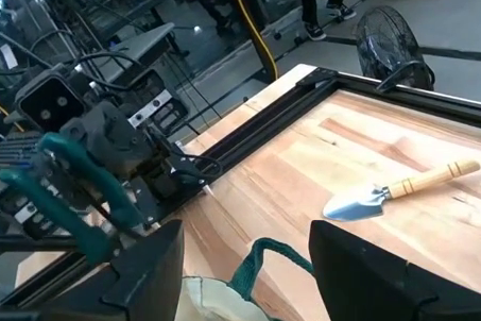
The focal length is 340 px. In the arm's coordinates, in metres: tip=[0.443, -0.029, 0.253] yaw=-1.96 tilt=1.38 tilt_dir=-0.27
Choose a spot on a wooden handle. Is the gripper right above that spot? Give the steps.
Wooden handle: pixel (462, 167)
Spot straight below the gripper: below the picture
Error right in the picture ≈ 0.159 m
Error up in the picture ≈ 0.238 m
Picture right, in the arm's axes = (cos(yaw), sin(yaw)) = (cos(-1.96), sin(-1.96)) = (-0.379, -0.925)
Picture up, in the arm's axes = (-sin(yaw), cos(yaw)) = (0.925, -0.379)
Move = error right · picture right + error up · picture up = 0.159 · (-0.379, -0.925) + 0.238 · (0.925, -0.379) = (0.160, -0.237) m
New position = tip + move = (0.443, -0.029) + (0.160, -0.237) = (0.603, -0.266) m
Distance to move = √(0.160² + (-0.237)²) = 0.286 m
Lined up (within 0.02 m)? 0.286 ≥ 0.02, so no
